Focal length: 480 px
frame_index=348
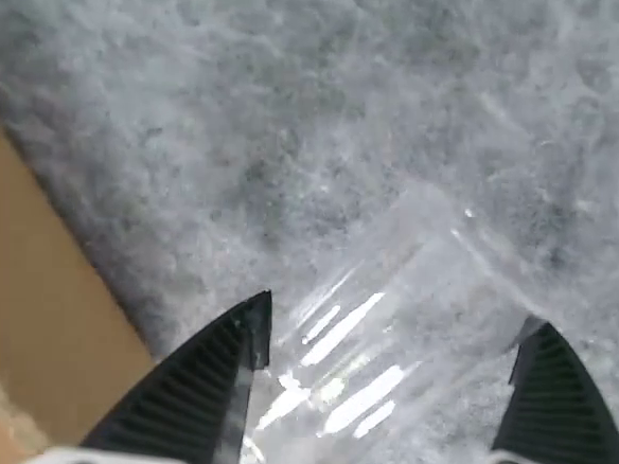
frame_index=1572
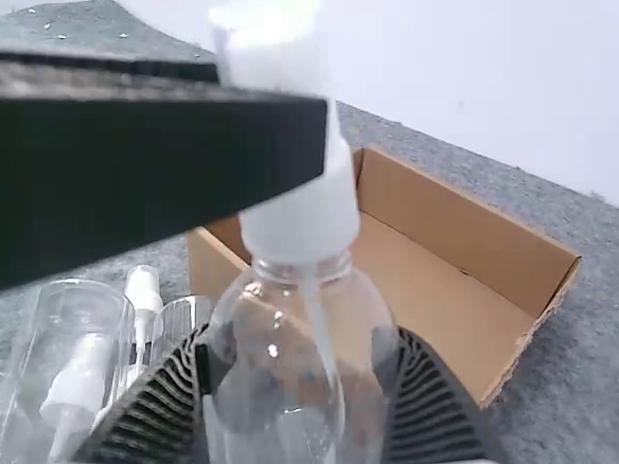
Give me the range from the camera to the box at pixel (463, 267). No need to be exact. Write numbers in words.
Thirty-two centimetres.
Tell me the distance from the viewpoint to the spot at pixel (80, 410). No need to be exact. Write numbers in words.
Twenty-two centimetres.
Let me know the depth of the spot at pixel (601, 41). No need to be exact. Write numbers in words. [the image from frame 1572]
Thirty-five centimetres.
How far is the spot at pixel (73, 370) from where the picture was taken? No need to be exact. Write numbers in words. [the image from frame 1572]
Twenty-three centimetres.
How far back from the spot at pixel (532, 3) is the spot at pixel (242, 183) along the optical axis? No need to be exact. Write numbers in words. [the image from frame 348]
Two centimetres.
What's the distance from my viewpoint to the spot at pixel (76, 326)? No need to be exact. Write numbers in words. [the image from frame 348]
Thirteen centimetres.
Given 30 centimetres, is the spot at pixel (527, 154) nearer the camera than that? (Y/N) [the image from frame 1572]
N.
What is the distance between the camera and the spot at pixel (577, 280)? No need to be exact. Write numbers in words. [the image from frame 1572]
Thirty-two centimetres.
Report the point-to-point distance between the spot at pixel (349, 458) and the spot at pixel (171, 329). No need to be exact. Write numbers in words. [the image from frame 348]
Eight centimetres.
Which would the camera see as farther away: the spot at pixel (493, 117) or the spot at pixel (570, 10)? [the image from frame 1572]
The spot at pixel (493, 117).
